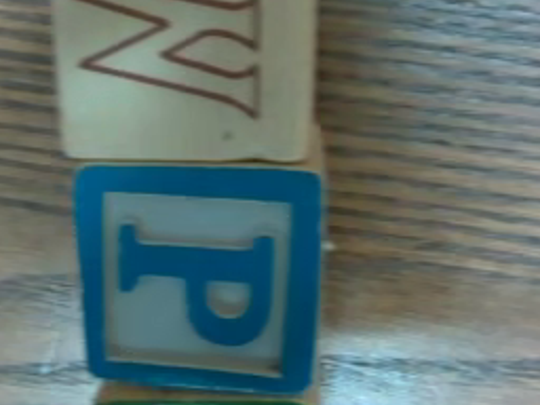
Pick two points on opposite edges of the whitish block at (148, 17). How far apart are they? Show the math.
Real size ≈ 2.9 cm
Edge pixels: (55, 17), (315, 17)
Size in pixels = 315 − 55 = 260 px
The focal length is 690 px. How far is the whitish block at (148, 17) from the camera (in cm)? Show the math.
Depth = focal length × real size / size in pixels = 690 × 2.9 / 260 = 7.7 cm
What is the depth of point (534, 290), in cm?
10.8
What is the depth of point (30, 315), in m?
0.12
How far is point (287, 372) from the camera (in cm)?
8.6
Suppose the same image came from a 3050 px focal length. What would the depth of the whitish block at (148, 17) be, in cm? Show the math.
Depth = focal length × real size / size in pixels = 3050 × 2.9 / 260 = 34.0 cm
